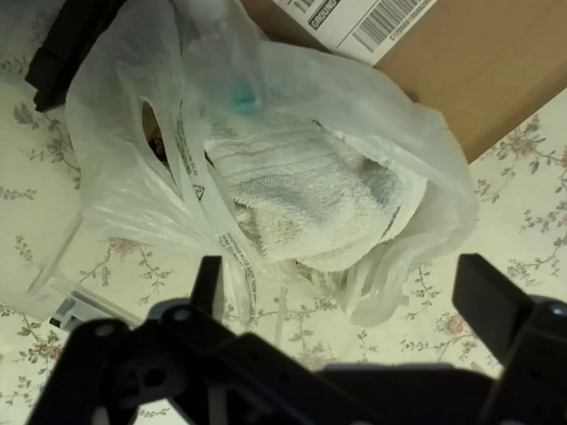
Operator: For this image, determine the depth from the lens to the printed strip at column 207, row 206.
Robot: Roughly 25.9 cm.
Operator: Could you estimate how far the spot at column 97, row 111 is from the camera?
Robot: The depth is 26.4 cm.
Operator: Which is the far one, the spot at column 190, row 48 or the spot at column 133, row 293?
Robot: The farther one is the spot at column 133, row 293.
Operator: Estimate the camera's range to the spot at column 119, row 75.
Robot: I'd estimate 26.5 cm.
